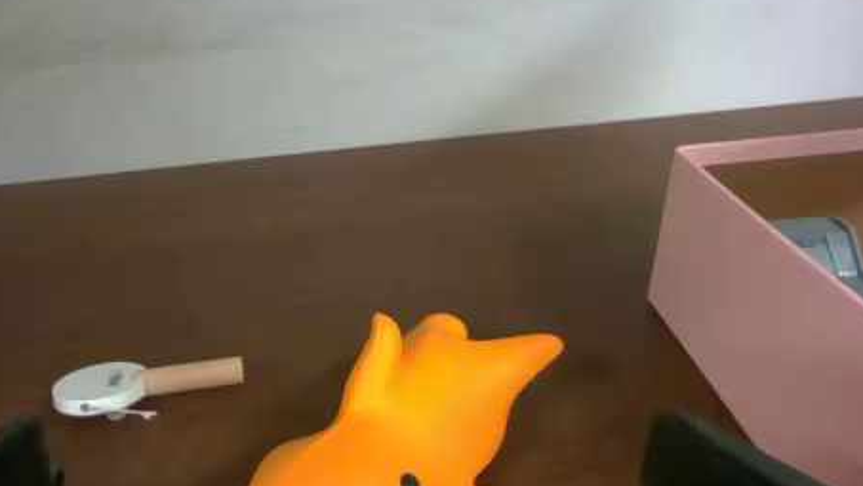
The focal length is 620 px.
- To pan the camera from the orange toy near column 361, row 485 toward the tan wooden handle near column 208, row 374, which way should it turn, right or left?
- Left
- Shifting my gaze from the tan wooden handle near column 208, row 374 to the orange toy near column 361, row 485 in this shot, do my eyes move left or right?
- Right
